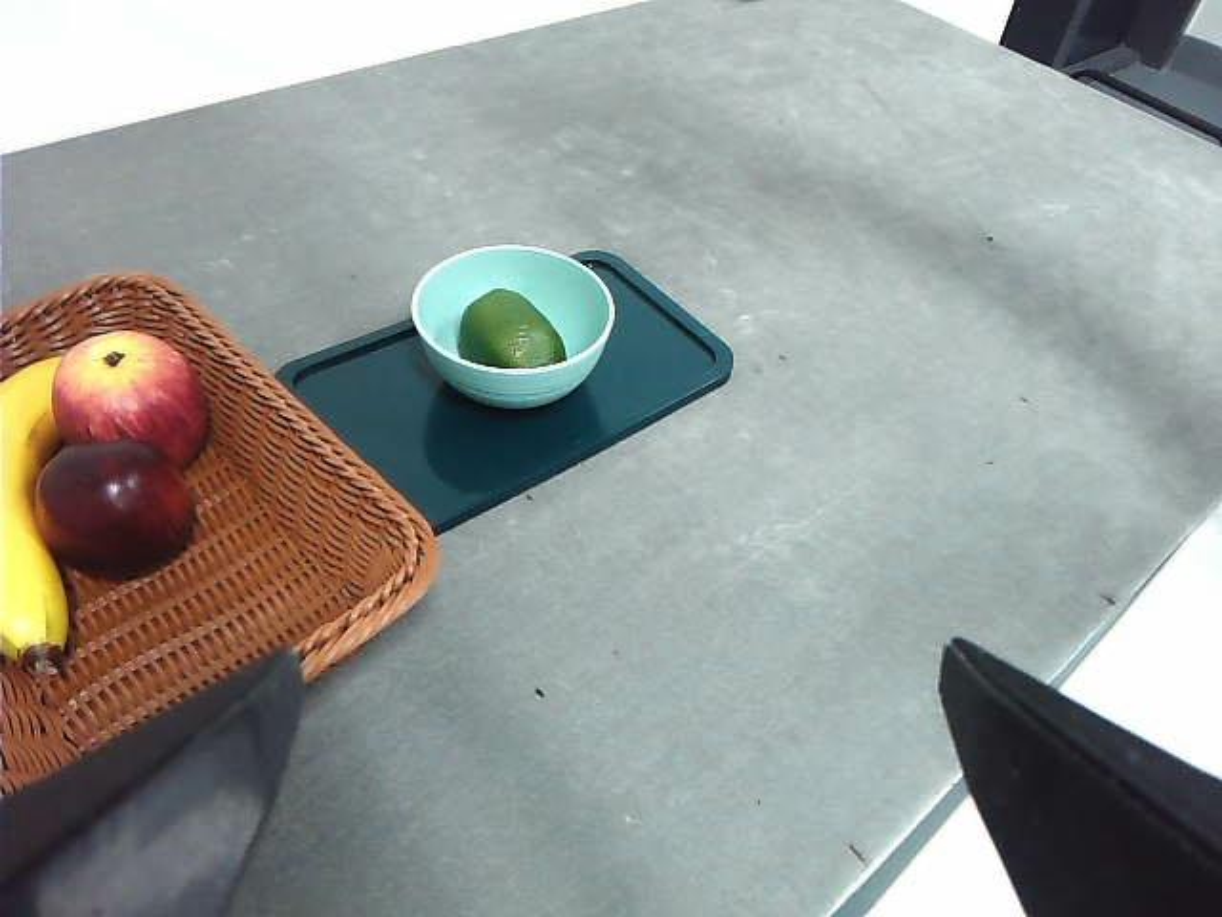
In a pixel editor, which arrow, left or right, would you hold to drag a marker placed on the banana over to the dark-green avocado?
right
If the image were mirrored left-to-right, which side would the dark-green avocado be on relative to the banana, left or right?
left
